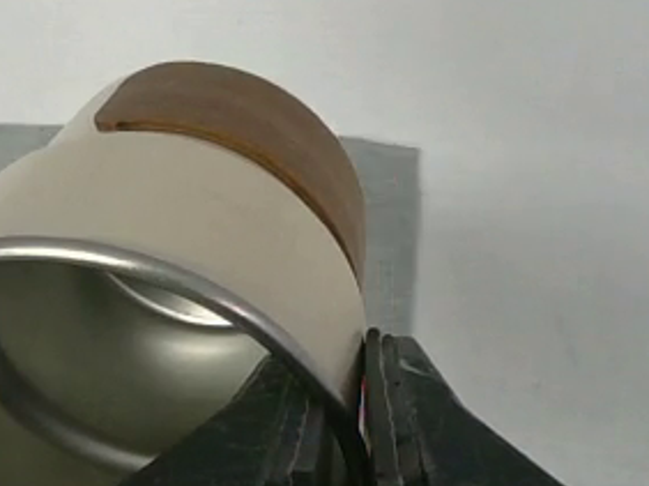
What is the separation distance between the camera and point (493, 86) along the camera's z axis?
377 millimetres

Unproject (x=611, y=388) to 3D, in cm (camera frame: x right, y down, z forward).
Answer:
(11.8, 6.0, 37.1)

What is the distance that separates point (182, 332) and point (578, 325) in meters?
0.23

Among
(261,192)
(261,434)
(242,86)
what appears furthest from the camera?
(242,86)

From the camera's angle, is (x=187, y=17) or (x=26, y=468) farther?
(x=187, y=17)

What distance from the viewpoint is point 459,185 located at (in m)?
0.38

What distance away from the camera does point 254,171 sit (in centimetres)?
14.7

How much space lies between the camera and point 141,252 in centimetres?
11.6

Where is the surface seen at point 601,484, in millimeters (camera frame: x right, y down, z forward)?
(114, 99, 370)

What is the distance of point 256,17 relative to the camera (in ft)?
1.27

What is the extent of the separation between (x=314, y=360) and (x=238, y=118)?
57mm

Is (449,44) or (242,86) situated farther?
(449,44)

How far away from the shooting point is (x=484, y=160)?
37.7cm

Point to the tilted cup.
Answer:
(176, 213)

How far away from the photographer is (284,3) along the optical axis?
38.6 cm

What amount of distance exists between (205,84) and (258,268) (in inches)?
2.20

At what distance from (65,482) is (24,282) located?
3.6 centimetres

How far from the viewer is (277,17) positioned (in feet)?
1.27
